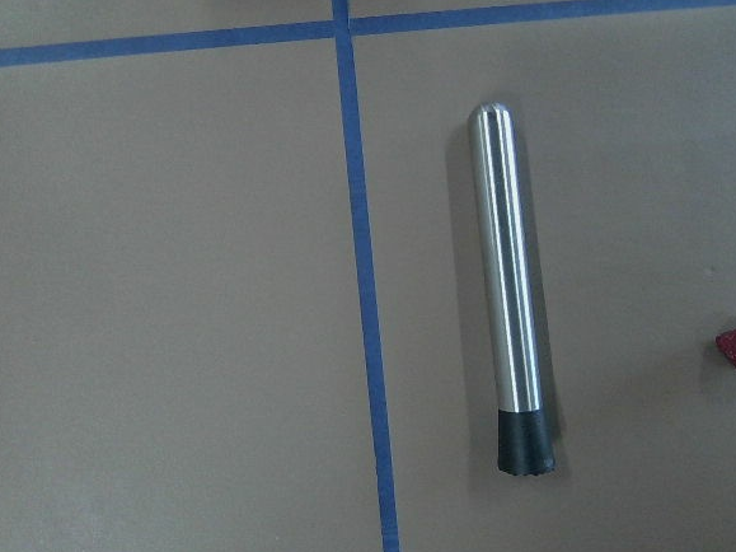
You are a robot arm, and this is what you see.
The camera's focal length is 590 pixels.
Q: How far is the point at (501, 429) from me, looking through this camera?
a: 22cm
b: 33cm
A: b
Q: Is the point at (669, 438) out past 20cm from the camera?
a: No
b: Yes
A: b
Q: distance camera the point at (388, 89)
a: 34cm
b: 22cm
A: a
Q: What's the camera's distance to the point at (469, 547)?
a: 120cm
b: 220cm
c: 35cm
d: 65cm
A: c
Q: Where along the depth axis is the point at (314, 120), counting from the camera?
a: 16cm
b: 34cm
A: b
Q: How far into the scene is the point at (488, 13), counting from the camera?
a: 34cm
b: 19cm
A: a
